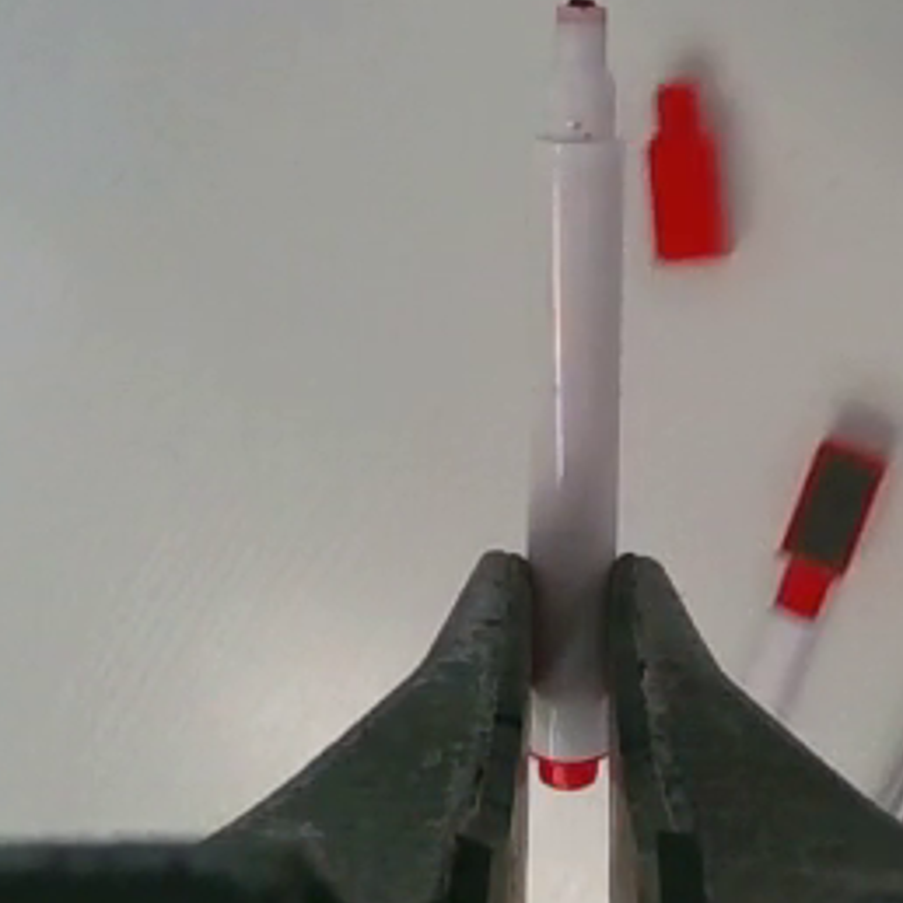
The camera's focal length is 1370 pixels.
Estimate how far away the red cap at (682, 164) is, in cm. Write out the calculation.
Real size ≈ 3.3 cm
Endpoints: (673, 81), (694, 259)
Apparent size = √((694 − 673)² + (259 − 81)²) = 179 px
Depth = focal length × real size ÷ apparent size = 1370 × 3.3 ÷ 179 = 25.3 cm
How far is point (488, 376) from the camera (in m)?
0.278
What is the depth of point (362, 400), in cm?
28.6
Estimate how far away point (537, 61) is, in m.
0.271
